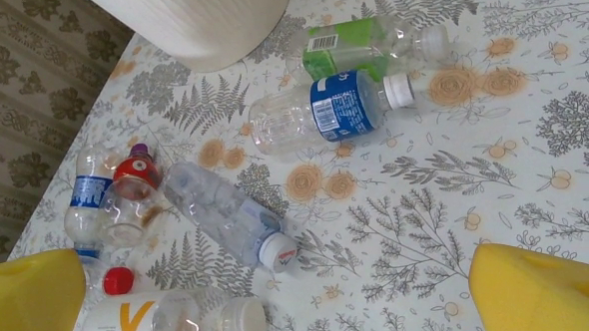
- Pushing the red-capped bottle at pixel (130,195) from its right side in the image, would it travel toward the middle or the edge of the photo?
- the edge
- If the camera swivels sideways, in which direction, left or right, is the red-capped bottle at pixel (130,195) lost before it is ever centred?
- right
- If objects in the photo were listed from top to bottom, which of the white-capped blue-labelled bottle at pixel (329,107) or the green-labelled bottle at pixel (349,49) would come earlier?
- the green-labelled bottle
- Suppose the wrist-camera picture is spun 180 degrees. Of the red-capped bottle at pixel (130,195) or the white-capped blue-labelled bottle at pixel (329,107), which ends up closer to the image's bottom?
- the white-capped blue-labelled bottle
